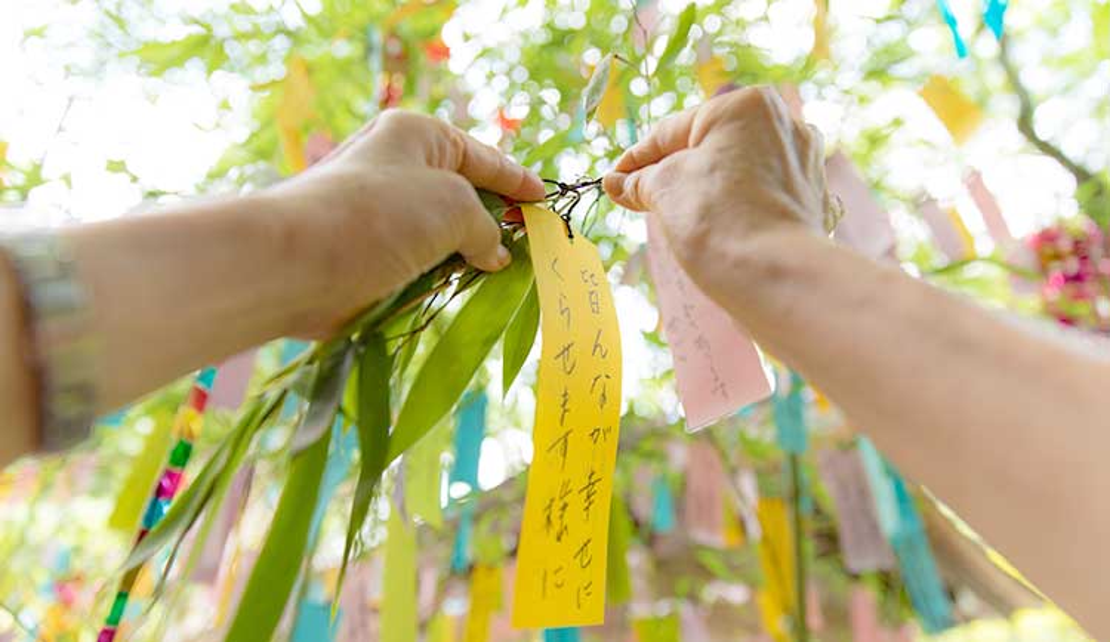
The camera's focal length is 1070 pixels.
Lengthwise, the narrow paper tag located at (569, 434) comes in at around 19.9cm.
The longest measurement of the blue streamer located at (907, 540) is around 24.4cm.
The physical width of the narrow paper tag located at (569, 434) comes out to 4.1cm.
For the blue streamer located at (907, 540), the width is 4.1cm.
